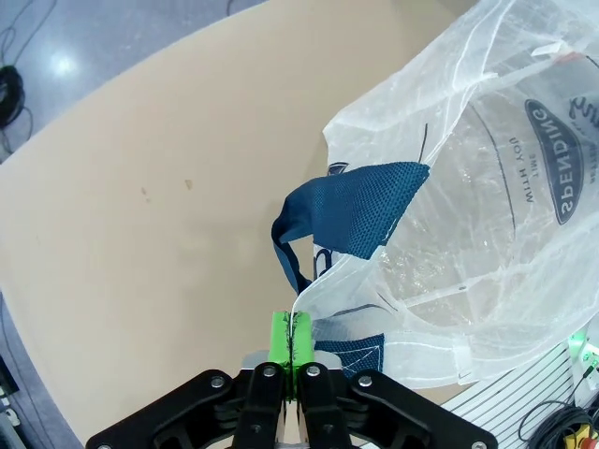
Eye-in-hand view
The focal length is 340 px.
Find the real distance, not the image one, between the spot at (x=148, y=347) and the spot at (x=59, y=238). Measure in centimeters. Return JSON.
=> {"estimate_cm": 19.5}
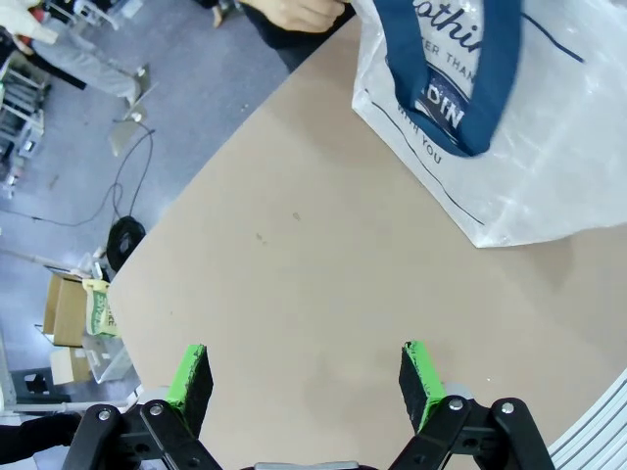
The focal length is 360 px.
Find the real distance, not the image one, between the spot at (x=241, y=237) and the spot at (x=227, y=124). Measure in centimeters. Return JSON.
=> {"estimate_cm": 147.6}
